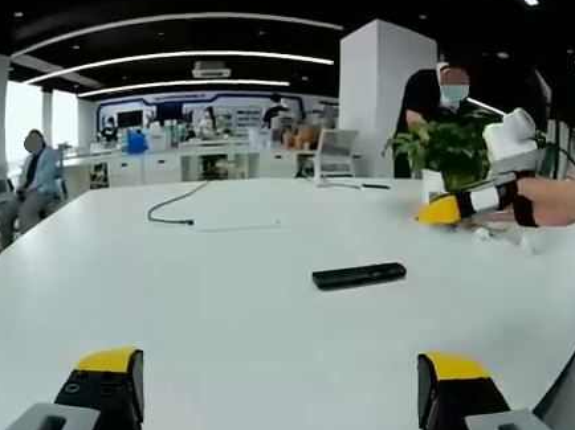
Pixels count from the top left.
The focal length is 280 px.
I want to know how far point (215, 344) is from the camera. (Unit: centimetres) 26.6 cm.
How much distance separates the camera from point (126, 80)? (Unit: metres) It's roughly 4.439 m from the lens.
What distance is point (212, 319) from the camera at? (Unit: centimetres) Roughly 30.7 cm.
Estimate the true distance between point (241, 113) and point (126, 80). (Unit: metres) Approximately 2.530 m.
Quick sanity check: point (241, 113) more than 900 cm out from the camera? No
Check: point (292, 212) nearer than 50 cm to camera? No
